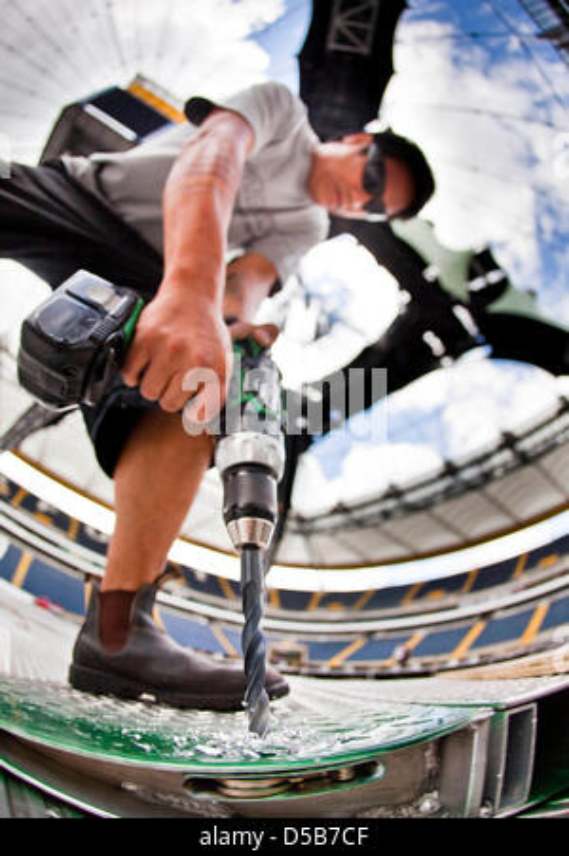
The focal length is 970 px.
What's the biggest dimension of the cordless drill seen at <245, 443>? No need to be exact.
=> 41cm
Compute the depth of the cordless drill seen at <245, 443> in camera coordinates. No need to be exact.
=> 88cm
Give the 3D distance separating the cordless drill seen at <245, 443> and the drill battery pack seen at <76, 342>. No need to be exact.
=> 18cm
How much jaw opening does the drill battery pack require? No need to be exact.
=> 8cm
What's the depth of the drill battery pack in this frame? No need to be exact.
=> 79cm
